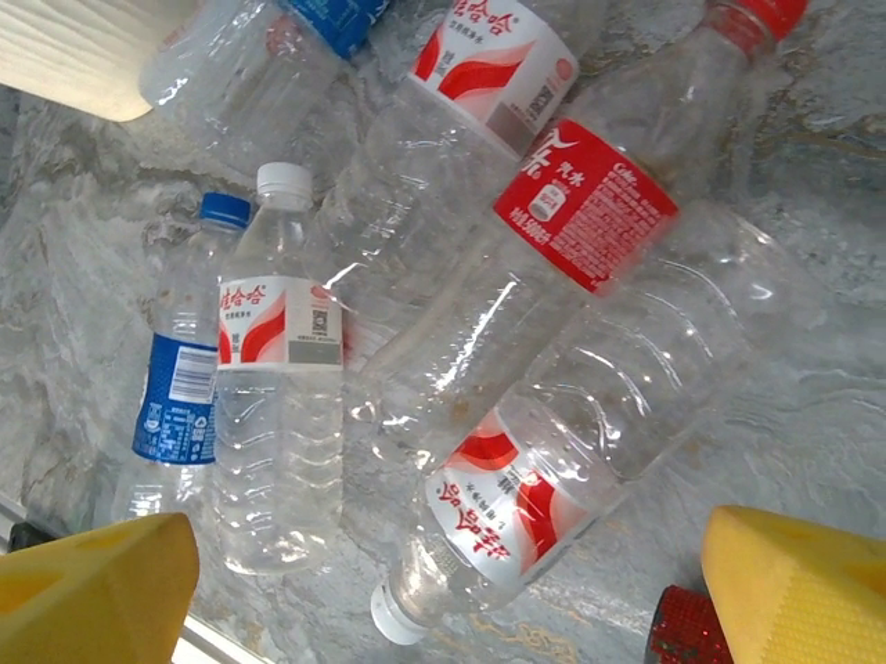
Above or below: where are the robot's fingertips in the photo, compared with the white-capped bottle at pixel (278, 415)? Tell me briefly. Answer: In the photo, the robot's fingertips are below the white-capped bottle at pixel (278, 415).
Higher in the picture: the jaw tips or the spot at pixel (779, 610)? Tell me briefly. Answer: The jaw tips are higher in the picture.
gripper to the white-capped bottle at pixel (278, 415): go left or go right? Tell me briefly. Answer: Left, that's it.
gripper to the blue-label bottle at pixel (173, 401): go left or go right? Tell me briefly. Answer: Left, that's it.
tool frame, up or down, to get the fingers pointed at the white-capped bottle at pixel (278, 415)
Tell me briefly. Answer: It's down in the gripper's frame.
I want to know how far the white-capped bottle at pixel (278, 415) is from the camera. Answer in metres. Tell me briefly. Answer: 0.291 meters, roughly.
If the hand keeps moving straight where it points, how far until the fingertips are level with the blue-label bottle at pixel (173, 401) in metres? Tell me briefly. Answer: Roughly 0.211 meters.
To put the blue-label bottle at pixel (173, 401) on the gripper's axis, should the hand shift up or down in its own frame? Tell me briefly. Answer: You'd move down.
